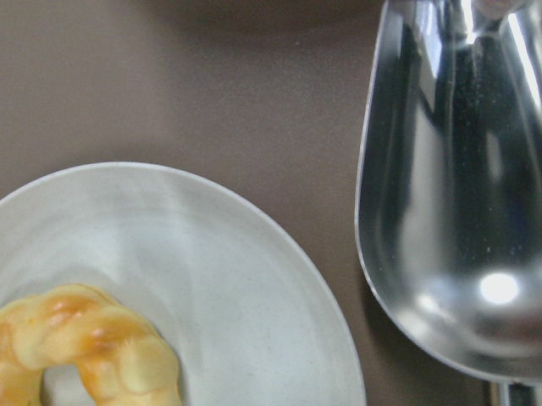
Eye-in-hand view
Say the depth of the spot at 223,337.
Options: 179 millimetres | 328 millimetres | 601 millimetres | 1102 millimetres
179 millimetres
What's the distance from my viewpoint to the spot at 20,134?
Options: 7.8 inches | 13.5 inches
7.8 inches
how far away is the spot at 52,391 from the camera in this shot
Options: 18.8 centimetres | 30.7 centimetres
18.8 centimetres
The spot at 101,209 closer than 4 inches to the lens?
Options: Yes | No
No
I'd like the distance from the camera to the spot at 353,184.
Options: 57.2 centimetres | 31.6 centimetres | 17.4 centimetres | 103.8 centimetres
17.4 centimetres
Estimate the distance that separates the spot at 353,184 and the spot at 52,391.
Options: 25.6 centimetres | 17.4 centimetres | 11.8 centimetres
17.4 centimetres
